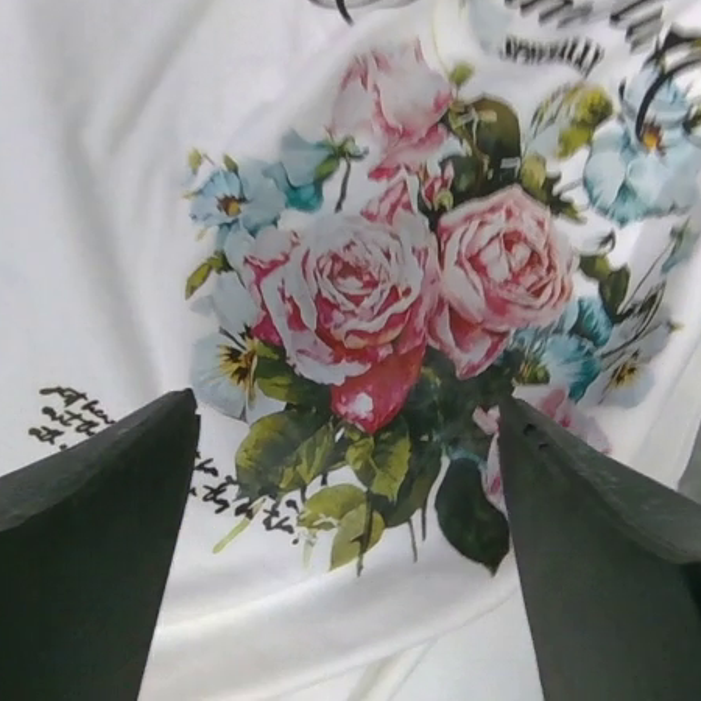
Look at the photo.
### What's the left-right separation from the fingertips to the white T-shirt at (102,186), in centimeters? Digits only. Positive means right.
-10

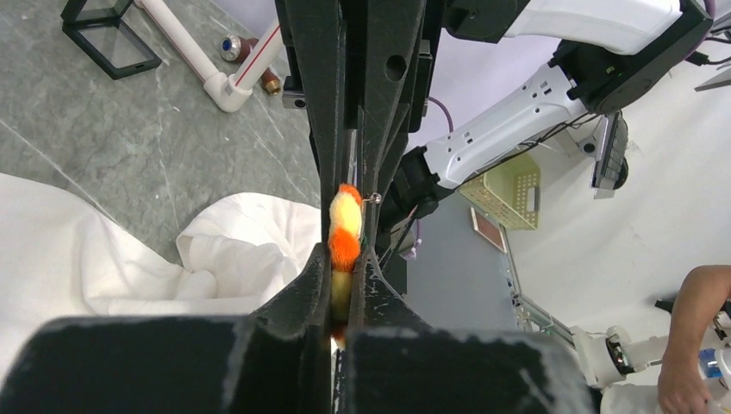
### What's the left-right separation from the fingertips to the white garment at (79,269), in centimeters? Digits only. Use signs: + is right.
-22

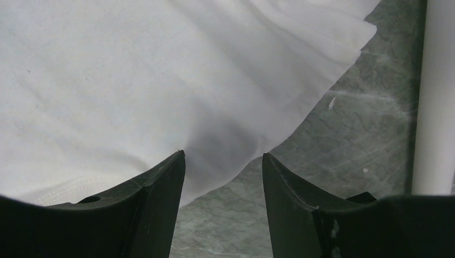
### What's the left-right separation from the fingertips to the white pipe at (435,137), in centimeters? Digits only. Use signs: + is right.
+15

